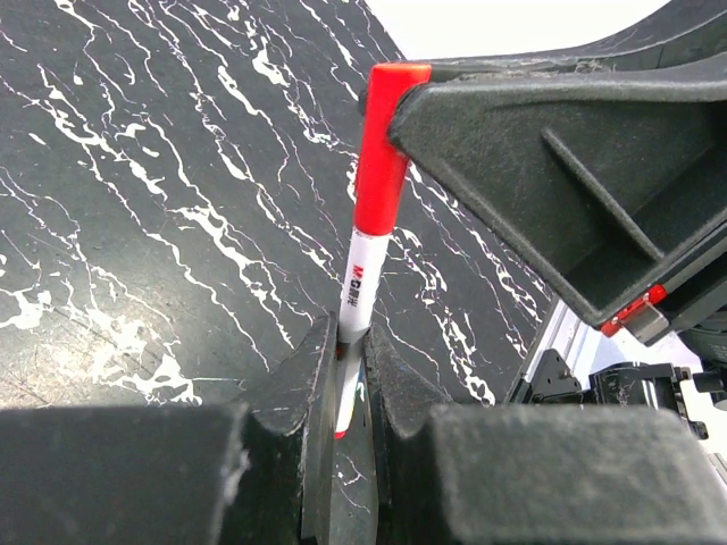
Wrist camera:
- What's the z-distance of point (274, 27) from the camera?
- 45.8 cm
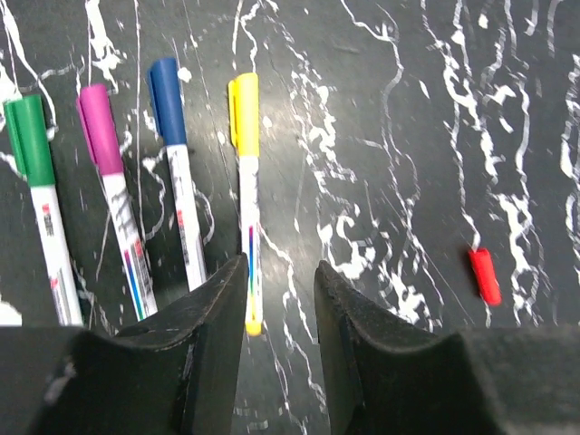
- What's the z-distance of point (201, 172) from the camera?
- 19.0 cm
